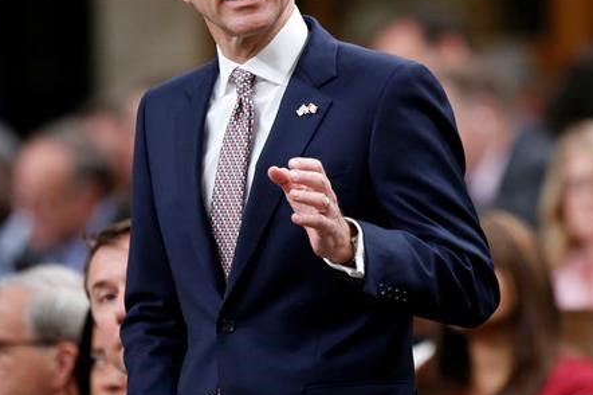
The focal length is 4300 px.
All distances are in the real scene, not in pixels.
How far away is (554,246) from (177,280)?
8208mm

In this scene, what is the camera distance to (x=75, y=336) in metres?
10.4

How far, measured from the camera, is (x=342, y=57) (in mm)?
6923

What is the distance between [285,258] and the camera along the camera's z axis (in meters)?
6.68

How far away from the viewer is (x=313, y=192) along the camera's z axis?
6.15 m

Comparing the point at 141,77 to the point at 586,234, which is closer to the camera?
the point at 586,234

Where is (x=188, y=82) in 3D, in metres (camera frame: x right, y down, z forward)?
(-0.18, -0.19, 7.22)

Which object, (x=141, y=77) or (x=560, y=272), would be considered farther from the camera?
(x=141, y=77)

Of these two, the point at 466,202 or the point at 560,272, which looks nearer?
the point at 466,202

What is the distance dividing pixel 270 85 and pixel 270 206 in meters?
0.34

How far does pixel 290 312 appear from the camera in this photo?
6677mm

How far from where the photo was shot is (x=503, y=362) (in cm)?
1166

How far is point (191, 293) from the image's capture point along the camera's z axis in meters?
6.90

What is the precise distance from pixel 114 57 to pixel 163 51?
1.51 feet

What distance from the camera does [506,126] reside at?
1834cm

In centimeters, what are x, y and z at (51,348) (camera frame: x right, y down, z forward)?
(-59, 36, 1035)

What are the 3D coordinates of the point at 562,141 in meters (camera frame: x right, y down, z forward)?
(0.98, -0.20, 15.83)

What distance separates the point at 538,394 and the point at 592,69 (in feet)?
23.1

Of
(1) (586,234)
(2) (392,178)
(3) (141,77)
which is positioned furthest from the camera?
(3) (141,77)

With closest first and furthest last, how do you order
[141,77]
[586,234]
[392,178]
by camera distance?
[392,178] < [586,234] < [141,77]

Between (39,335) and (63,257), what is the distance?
6.52 meters

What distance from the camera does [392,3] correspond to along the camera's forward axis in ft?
87.9

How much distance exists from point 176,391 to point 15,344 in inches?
129
